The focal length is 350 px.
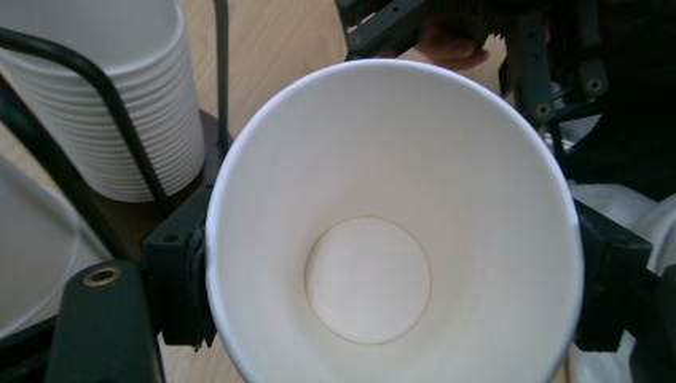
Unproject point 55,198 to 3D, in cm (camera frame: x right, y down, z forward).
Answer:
(-11.8, 0.3, 14.4)

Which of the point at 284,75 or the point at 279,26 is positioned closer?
the point at 284,75

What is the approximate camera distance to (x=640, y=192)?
31.7cm

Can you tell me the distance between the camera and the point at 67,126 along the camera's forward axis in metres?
0.158

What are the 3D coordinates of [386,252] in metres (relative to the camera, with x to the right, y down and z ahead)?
(0.017, 0.021, 0.118)

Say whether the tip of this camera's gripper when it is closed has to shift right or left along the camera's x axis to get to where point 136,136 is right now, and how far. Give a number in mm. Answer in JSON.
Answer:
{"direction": "left", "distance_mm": 98}

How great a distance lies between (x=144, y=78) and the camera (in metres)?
0.148

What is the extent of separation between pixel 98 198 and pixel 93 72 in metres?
0.117

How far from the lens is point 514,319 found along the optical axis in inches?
2.86

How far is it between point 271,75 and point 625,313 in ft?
1.008

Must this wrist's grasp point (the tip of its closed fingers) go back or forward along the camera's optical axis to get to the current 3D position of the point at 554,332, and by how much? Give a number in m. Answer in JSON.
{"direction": "back", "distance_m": 0.048}

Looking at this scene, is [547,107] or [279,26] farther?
[279,26]

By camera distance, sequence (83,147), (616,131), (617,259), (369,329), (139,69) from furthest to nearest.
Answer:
(616,131) > (83,147) > (139,69) > (369,329) > (617,259)

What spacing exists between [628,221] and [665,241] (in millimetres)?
43

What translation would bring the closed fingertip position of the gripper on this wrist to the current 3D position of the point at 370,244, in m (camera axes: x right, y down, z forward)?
(0.001, 0.012, 0.008)

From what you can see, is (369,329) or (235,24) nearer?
(369,329)

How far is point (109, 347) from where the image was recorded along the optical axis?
4.7 cm

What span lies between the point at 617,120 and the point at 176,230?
1.382ft

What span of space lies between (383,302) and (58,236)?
0.427ft

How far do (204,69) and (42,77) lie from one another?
0.599 ft

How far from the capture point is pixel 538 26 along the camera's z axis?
0.148 m

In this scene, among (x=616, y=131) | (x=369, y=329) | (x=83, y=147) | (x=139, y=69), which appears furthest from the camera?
(x=616, y=131)

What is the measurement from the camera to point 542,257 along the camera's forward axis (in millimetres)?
73

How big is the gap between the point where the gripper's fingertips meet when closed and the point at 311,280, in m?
0.031

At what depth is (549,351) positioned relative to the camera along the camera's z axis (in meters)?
0.063

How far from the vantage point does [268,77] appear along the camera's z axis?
31.8 centimetres

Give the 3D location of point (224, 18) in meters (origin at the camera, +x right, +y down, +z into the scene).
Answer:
(-0.056, -0.086, 0.170)
